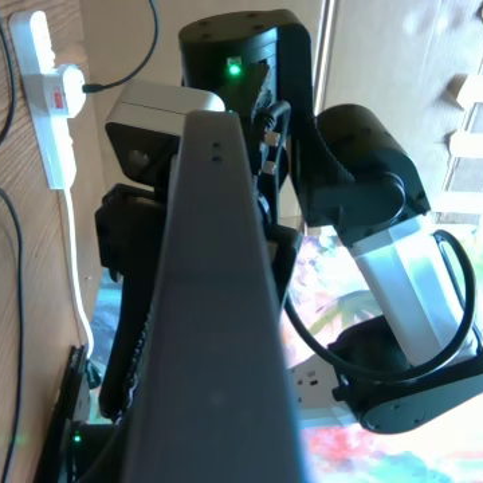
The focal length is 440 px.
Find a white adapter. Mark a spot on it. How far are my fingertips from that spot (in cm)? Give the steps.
Where the fingertips would meet: pixel (172, 396), depth ≈ 9.5 cm
White adapter: pixel (51, 85), depth ≈ 47.0 cm
Ahead = object depth − fingertip depth = 47.0 − 9.5 = 37.5 cm
Right of the fingertips ≈ -13.4 cm
Down from the fingertips ≈ -20.4 cm
Total distance = √(ahead² + right² + down²) = √(37.5² + (-13.4)² + (-20.4)²) = 44.7 cm
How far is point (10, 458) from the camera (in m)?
0.41
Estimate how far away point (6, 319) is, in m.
0.41
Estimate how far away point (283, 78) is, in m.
0.24
